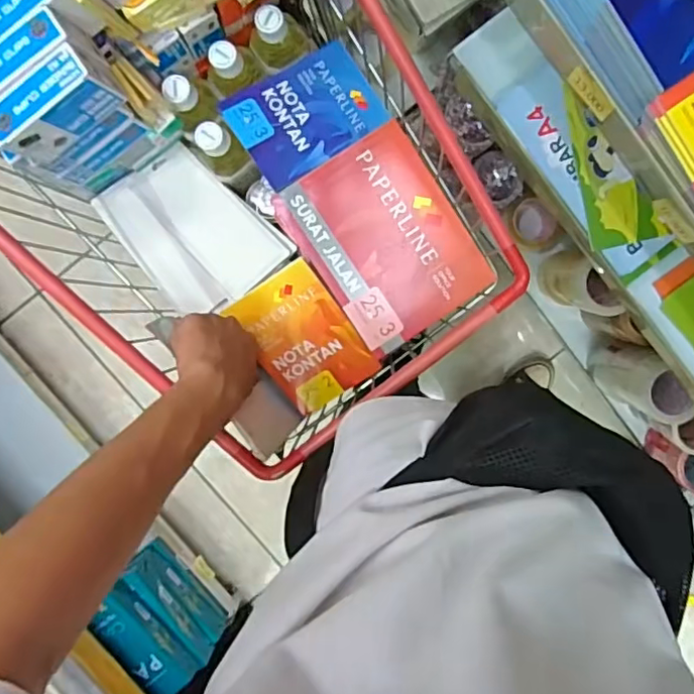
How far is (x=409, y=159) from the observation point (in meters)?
0.629

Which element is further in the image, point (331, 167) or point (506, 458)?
point (331, 167)

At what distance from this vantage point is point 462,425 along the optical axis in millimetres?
447

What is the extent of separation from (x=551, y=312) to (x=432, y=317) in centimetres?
63.2

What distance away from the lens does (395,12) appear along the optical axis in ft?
2.523

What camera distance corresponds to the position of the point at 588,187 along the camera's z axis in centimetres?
77.4

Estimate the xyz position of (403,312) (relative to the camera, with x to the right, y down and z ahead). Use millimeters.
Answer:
(65, -40, 642)

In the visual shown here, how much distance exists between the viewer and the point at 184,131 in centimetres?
69.1

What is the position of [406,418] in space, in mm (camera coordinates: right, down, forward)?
(49, 55, 477)

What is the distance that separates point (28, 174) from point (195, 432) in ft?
1.174

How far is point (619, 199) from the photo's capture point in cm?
77.0

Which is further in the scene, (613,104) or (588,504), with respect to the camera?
(613,104)

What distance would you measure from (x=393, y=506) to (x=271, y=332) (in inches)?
12.79

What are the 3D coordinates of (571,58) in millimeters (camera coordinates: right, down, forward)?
(204, -263, 504)

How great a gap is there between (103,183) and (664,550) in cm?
66.4

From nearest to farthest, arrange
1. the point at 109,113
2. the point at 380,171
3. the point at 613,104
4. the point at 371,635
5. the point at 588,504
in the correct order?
the point at 371,635, the point at 588,504, the point at 613,104, the point at 109,113, the point at 380,171

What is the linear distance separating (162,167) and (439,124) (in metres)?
0.367

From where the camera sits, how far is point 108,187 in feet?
2.313

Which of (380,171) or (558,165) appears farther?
(558,165)

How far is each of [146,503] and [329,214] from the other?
356 mm

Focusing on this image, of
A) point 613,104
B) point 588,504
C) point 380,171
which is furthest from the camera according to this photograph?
point 380,171

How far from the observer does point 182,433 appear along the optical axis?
438mm

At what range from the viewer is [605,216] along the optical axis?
0.778 metres
